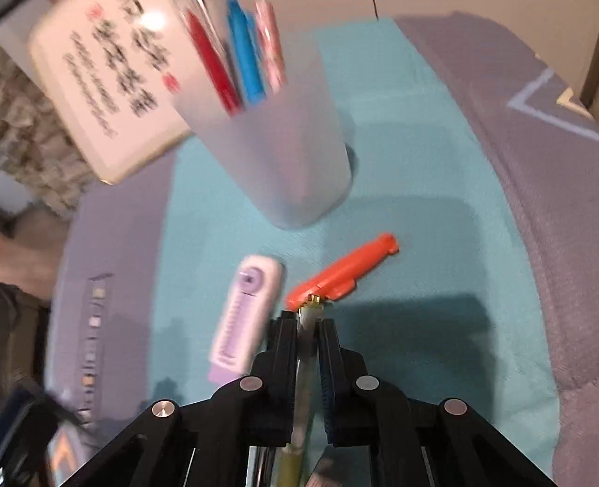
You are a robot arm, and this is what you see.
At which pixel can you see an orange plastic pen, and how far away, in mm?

(342, 273), 149 mm

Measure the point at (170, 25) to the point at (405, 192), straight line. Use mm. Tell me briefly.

The real-world distance between the point at (170, 25) and the point at (405, 192) is approximately 261 mm.

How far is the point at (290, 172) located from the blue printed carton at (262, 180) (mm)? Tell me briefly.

I'd need a view that shows the blue printed carton, and this one doesn't.

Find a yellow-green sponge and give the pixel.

I don't see the yellow-green sponge anywhere in the frame.

